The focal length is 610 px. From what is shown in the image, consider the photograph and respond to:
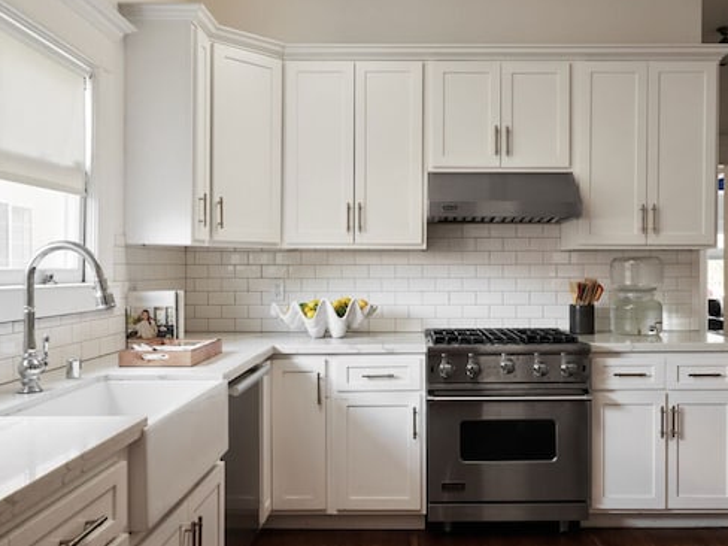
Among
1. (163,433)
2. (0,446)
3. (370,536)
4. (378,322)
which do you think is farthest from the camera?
(378,322)

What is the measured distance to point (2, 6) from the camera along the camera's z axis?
2038 mm

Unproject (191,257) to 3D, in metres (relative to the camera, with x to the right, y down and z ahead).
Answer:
(-0.99, -0.09, 3.62)

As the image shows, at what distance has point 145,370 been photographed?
90.1 inches

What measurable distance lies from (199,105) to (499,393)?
193cm

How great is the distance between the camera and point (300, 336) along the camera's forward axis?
338 centimetres

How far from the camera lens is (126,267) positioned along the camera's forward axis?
9.55 ft

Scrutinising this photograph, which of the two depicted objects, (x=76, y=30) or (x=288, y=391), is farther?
(x=288, y=391)

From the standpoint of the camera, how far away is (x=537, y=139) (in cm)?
315

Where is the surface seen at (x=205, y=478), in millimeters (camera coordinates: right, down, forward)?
(-504, 656, 1990)

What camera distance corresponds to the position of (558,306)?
138 inches

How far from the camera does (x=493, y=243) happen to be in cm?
352

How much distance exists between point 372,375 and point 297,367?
14.0 inches

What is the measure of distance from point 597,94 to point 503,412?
1.71m

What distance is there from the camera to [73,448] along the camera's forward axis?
4.06 feet

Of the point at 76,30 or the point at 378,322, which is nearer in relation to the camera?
the point at 76,30

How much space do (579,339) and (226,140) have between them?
199 centimetres

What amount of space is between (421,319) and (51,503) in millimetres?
2568

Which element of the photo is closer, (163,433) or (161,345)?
(163,433)

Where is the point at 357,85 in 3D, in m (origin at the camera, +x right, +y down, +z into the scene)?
(-0.03, -0.97, 3.20)

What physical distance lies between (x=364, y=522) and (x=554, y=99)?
92.6 inches

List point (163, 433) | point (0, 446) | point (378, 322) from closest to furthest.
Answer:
point (0, 446) → point (163, 433) → point (378, 322)

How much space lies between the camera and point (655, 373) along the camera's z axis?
2.84 meters
